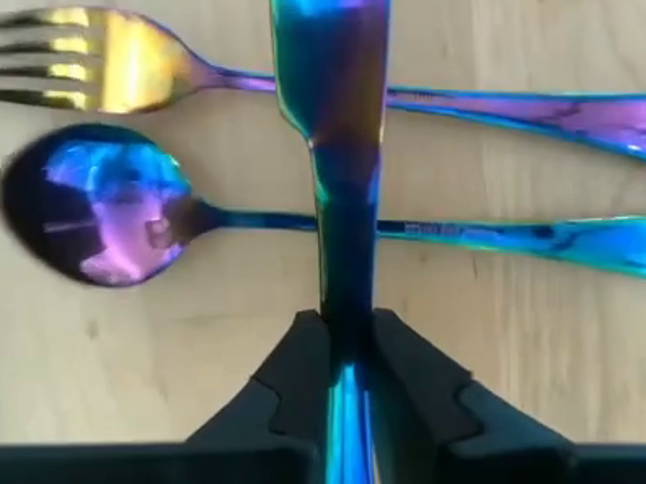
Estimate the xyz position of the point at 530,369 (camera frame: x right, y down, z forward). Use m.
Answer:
(0.057, 0.035, 0.145)

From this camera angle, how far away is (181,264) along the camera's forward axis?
5.89 inches

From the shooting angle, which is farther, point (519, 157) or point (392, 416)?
point (519, 157)

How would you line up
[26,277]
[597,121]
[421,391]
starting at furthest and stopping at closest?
[26,277], [597,121], [421,391]

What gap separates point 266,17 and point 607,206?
10.3 centimetres

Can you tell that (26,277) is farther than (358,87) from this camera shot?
Yes

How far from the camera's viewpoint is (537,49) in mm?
138

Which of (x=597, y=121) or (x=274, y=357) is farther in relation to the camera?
(x=597, y=121)

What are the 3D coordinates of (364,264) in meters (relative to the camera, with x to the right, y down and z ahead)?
(0.007, 0.004, 0.095)

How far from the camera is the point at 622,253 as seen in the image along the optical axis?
13.5 cm

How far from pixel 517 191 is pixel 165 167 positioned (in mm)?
93

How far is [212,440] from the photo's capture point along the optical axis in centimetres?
5.7

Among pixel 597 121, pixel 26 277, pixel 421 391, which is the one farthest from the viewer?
pixel 26 277

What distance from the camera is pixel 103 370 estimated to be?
0.154 meters

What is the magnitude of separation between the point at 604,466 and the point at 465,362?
114mm

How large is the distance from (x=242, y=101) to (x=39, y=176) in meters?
0.059

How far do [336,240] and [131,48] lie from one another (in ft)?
0.256

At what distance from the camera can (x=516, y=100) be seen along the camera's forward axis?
0.437ft

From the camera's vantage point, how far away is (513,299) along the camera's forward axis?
0.144 meters

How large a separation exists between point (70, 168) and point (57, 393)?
0.069 meters

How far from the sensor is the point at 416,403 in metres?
0.070

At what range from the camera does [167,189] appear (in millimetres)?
137

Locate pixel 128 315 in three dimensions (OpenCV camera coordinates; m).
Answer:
(-0.057, 0.021, 0.152)
